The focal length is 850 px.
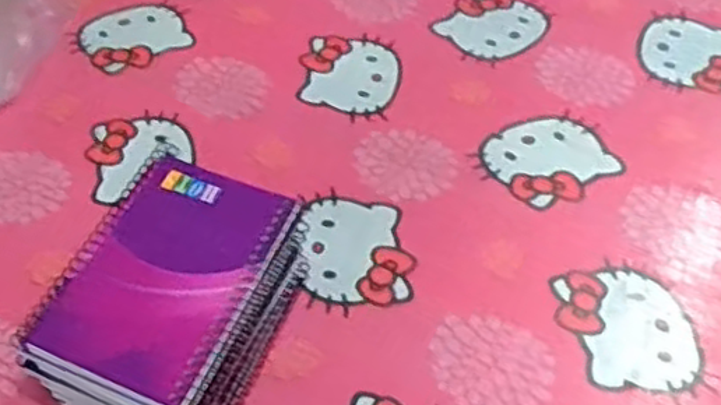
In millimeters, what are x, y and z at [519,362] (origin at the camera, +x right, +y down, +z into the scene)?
(86, 88, 481)

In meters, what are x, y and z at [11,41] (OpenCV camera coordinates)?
(-0.248, -0.115, 0.582)

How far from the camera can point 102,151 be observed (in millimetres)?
559

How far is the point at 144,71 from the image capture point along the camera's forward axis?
2.023 feet

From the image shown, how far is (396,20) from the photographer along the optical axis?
0.664 metres

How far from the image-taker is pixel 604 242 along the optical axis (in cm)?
54.0

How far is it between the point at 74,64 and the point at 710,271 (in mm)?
444

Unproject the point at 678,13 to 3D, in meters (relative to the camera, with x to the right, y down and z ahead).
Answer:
(0.240, -0.145, 0.690)

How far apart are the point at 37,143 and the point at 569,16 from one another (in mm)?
409

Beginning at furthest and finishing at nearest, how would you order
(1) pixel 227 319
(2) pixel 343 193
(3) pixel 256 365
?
(2) pixel 343 193 → (3) pixel 256 365 → (1) pixel 227 319

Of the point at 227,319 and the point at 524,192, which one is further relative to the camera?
the point at 524,192

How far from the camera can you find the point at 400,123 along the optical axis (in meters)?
0.594

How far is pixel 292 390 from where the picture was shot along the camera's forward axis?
1.518 ft

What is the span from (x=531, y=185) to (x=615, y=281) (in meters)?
0.083

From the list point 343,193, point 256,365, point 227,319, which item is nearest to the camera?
point 227,319

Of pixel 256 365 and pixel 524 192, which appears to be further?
pixel 524 192

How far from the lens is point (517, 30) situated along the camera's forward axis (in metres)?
0.667

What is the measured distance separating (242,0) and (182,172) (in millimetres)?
275

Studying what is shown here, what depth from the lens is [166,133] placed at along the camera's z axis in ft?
1.885

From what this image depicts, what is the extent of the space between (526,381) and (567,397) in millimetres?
23

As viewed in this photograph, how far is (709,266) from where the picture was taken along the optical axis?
0.535 m

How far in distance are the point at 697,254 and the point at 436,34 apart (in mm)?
245

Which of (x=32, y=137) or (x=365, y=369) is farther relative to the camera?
(x=32, y=137)
